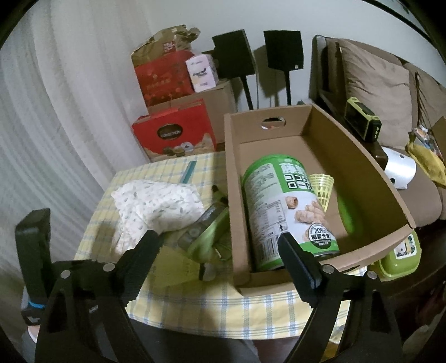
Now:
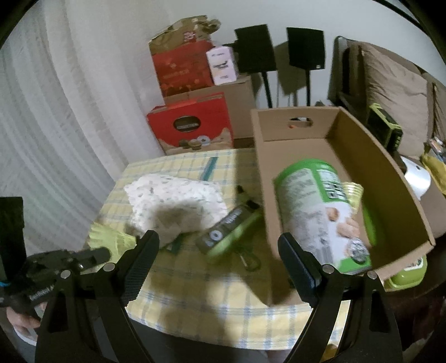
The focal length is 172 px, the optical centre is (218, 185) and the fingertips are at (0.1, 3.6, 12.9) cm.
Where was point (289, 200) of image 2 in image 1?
[253, 194]
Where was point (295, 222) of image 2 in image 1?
[258, 212]
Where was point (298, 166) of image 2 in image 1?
[262, 161]
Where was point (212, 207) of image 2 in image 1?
[190, 206]
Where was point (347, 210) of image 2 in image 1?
[309, 198]
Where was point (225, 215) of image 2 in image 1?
[201, 213]
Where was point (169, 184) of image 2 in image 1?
[150, 189]
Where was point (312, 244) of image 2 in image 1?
[272, 231]
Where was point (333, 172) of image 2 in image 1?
[297, 165]
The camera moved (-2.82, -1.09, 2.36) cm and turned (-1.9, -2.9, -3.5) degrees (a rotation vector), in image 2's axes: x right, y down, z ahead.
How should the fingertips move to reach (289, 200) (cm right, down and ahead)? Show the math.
Same point in image 1: (253, 194)
Lens distortion: too large to triangulate
Depth ≈ 18.3 cm
Right of the camera ≈ 8.1 cm
Down from the camera ≈ 1.7 cm
Offset = (right, down, depth) − fingertips = (8.1, 1.7, 18.3) − (0.1, 3.6, 12.9) = (8.0, -1.9, 5.4) cm
Is that point where the fingertips would close? no
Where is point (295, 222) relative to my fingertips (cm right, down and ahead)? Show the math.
Same point in image 1: (258, 212)
Lens distortion: too large to triangulate
Depth ≈ 16.2 cm
Right of the camera ≈ 8.0 cm
Down from the camera ≈ 3.8 cm
Offset = (right, down, depth) − fingertips = (8.0, 3.8, 16.2) − (0.1, 3.6, 12.9) = (7.9, 0.2, 3.3) cm
Is that point where the fingertips would close? no
